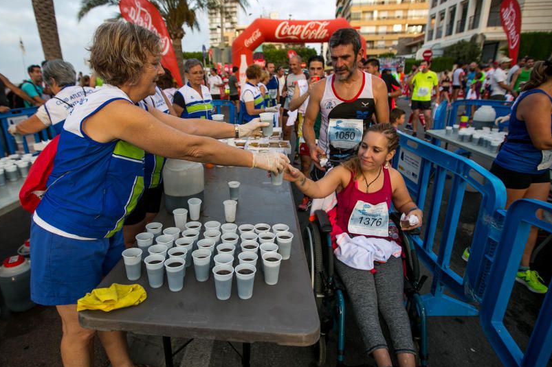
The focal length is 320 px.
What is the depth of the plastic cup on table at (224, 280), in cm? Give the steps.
Opposite edges: (223, 264), (223, 300)
Real size ≈ 16.6 cm
Size in the image = 300 - 264 = 36 px
Depth = focal length × real size / size in the image = 320 × 16.6 / 36 = 147.6 cm
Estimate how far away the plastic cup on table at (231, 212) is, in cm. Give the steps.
Opposite edges: (230, 199), (230, 222)
Real size ≈ 16.1 cm
Size in the image = 222 - 199 = 23 px
Depth = focal length × real size / size in the image = 320 × 16.1 / 23 = 224.0 cm
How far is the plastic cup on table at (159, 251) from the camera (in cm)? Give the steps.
Opposite edges: (148, 248), (167, 252)
Real size ≈ 10.3 cm
Size in the image = √((167 - 148)² + (252 - 248)²) = 19 px
Depth = focal length × real size / size in the image = 320 × 10.3 / 19 = 173.5 cm
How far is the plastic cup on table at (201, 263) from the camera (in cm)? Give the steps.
Opposite edges: (201, 248), (201, 282)
Real size ≈ 16.6 cm
Size in the image = 282 - 248 = 34 px
Depth = focal length × real size / size in the image = 320 × 16.6 / 34 = 156.2 cm
